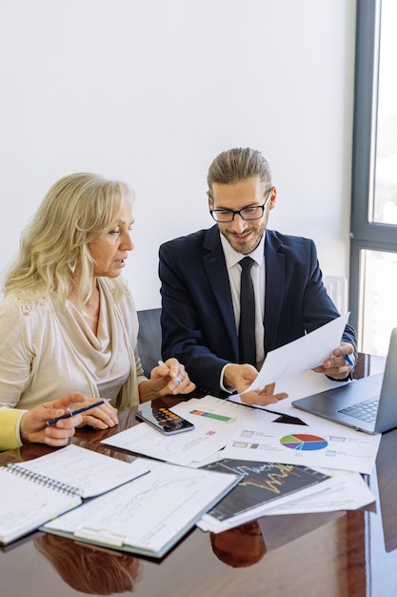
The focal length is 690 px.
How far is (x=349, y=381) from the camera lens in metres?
2.06

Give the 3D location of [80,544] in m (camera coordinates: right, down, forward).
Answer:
(-0.20, 0.42, 1.19)

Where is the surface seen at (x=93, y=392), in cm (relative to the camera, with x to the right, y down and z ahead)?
(-31, 28, 204)

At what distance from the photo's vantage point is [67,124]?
8.84ft

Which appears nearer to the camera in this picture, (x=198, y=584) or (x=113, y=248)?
(x=198, y=584)

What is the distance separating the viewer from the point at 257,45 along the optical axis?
11.3ft

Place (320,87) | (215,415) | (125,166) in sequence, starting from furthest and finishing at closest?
(320,87), (125,166), (215,415)

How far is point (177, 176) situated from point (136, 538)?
222 cm

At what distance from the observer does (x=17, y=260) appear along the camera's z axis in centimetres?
211

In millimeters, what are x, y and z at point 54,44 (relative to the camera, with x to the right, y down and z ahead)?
(-548, -968, 2613)

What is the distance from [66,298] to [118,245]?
0.23m

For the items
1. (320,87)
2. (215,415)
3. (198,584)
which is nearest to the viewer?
(198,584)

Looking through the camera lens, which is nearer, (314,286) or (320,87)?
(314,286)

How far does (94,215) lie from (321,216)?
86.6 inches

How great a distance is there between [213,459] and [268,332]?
3.13 feet

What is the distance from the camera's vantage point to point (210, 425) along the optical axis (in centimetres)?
171

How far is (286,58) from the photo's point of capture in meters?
3.61

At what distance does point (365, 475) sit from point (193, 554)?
460 mm

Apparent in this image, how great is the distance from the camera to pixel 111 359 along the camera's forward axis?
7.02 feet

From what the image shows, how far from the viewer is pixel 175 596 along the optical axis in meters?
1.04

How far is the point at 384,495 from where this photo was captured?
1.35 metres

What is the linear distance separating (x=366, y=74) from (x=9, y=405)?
2976 mm

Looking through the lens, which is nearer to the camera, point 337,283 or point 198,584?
point 198,584
